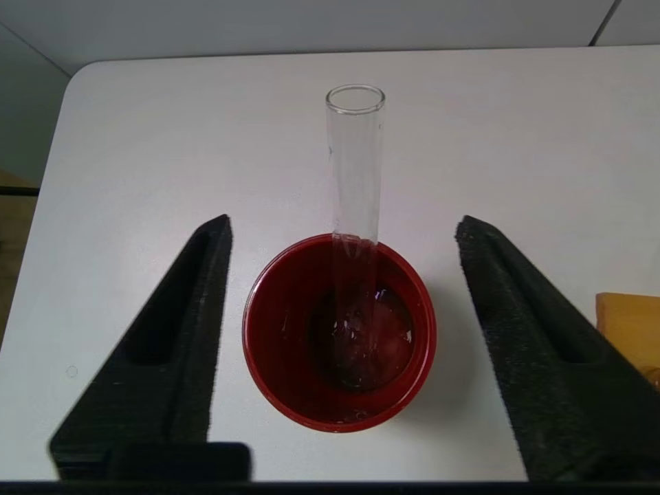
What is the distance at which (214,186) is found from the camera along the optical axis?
316 mm

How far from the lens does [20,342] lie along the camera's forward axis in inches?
12.43

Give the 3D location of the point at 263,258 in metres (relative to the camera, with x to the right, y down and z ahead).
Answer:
(-0.045, 0.008, 0.298)

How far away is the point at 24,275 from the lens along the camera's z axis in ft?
1.075

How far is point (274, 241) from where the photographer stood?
0.299 metres

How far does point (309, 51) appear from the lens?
1.058 feet

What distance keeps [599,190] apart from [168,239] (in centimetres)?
28.2

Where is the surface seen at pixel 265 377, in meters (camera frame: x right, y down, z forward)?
(-0.028, 0.056, 0.190)

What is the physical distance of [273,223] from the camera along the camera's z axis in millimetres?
302

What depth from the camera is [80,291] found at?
12.44 inches

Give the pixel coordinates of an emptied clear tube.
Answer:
(353, 179)

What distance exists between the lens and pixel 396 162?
29.6cm

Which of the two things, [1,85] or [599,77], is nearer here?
[599,77]

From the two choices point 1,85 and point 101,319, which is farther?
point 1,85

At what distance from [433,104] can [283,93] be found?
0.351ft

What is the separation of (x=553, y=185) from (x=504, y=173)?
0.029m

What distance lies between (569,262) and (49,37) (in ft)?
1.316

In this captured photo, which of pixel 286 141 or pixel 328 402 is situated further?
pixel 286 141
